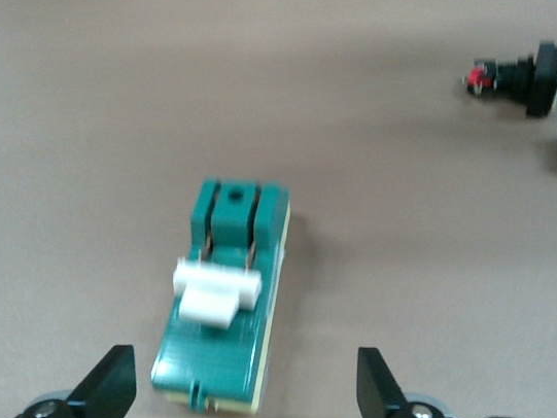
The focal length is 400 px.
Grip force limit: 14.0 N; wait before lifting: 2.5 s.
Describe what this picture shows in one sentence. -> A teal electrical switch with a white handle lies on a plain greyish-beige surface, with a black and red part at the upper right and two black gripper fingers at the bottom edge.
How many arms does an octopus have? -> Eight arms
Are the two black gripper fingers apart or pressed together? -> The gripper fingers are apart.
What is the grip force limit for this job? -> 14.0 N
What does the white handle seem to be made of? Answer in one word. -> Plastic
Judging by depth only, is pixel column 296, row 19 nearer to the viewer than pixel column 235, row 378? -> no
